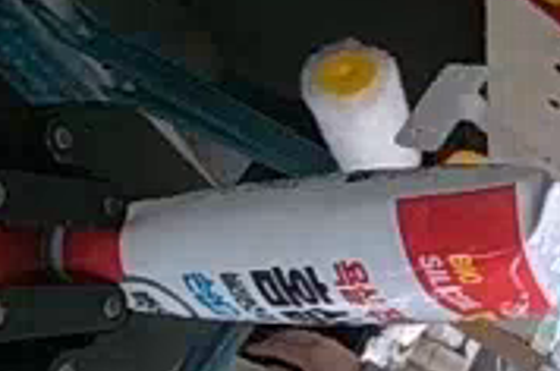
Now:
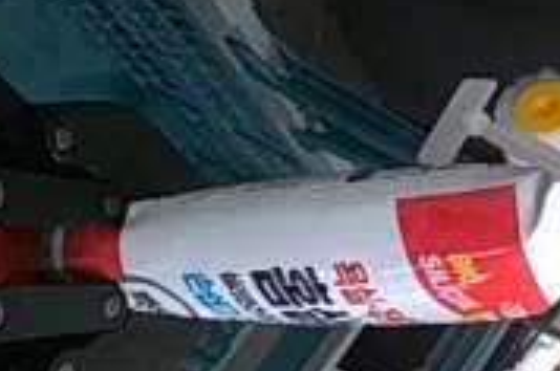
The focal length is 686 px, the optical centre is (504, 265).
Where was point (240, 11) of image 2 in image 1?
out of view
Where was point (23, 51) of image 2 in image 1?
out of view
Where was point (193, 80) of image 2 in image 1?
out of view
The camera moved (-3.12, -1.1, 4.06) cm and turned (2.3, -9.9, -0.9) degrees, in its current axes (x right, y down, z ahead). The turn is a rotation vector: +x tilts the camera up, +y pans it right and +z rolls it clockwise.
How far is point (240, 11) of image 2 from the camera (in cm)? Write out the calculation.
In image 1: out of view, so can't triangulate
Estimated depth ≈ 21.0 cm
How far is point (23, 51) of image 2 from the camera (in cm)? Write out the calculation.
In image 1: out of view, so can't triangulate
Estimated depth ≈ 31.1 cm
